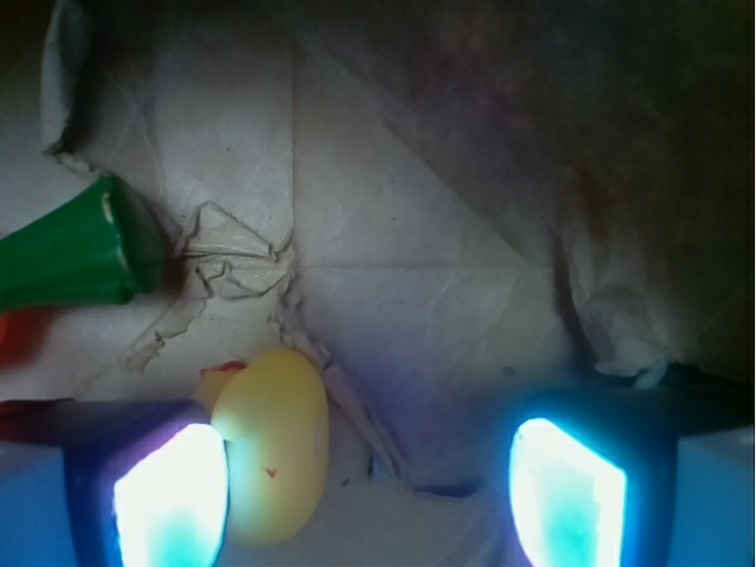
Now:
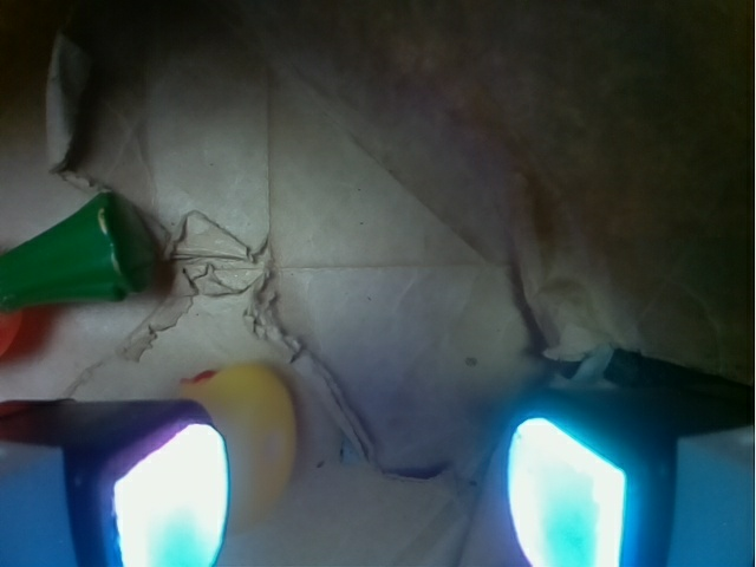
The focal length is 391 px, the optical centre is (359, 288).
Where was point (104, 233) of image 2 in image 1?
[109, 221]
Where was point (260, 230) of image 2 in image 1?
[283, 225]
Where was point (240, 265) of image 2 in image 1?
[260, 264]
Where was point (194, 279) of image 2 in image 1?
[209, 279]
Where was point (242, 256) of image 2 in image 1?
[264, 254]
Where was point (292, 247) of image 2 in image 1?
[318, 244]
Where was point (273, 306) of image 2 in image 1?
[298, 311]
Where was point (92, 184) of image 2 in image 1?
[92, 169]
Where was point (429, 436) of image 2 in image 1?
[463, 451]
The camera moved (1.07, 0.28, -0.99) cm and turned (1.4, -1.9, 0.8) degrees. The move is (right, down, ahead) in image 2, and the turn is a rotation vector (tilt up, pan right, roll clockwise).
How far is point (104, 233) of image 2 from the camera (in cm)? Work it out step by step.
Match in image 1: (109, 221)
Lens distortion: too large to triangulate
Estimated depth ≈ 7.4 cm
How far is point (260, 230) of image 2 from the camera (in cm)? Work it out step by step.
Match in image 1: (283, 225)
Lens distortion: small
Without the rotation = (283, 225) rotated by (-1.4, 1.9, -0.8) degrees = (296, 236)
Shift in x = 296 - 260 = 36 px
Pixels from centre = 296 - 359 = -63 px
Depth = (focal length · move right - pixels from centre · move ahead) / shift = (391 · 1.07 - (-63) · (-0.99)) / 36 = (418.37 - 62.37) / 36 = 356 / 36 = 9.9 cm
